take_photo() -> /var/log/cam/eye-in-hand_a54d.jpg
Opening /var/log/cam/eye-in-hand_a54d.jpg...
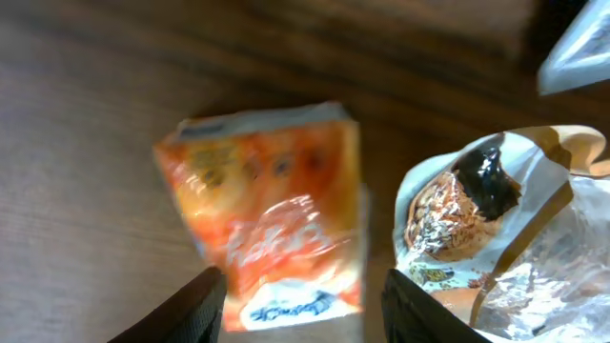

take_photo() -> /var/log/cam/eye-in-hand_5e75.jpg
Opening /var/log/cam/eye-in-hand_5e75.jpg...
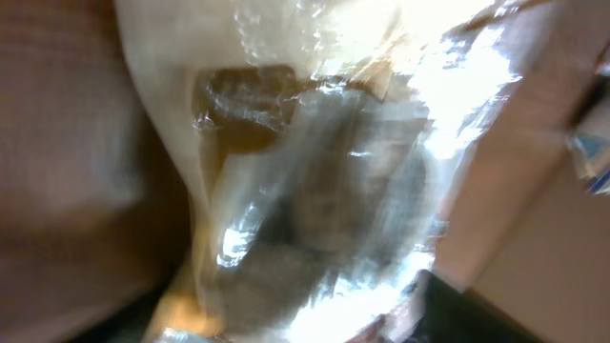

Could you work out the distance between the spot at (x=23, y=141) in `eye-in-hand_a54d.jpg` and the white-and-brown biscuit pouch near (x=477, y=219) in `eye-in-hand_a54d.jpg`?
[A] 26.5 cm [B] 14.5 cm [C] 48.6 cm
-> [B] 14.5 cm
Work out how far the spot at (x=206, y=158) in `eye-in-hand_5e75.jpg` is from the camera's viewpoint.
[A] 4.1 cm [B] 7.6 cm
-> [B] 7.6 cm
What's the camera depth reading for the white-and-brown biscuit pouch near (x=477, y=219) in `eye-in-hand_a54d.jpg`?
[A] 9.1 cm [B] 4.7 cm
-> [A] 9.1 cm
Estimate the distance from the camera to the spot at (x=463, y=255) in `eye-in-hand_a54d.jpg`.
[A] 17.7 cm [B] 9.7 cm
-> [B] 9.7 cm
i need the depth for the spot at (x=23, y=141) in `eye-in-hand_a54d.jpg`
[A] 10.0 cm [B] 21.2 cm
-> [A] 10.0 cm
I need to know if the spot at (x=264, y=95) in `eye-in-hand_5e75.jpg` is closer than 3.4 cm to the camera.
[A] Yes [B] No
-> [B] No
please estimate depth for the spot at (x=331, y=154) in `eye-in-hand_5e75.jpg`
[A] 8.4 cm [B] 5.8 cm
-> [A] 8.4 cm
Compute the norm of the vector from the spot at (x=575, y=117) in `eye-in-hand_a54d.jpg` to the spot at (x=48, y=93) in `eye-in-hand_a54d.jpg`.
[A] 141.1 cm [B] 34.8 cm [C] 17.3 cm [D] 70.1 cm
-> [C] 17.3 cm
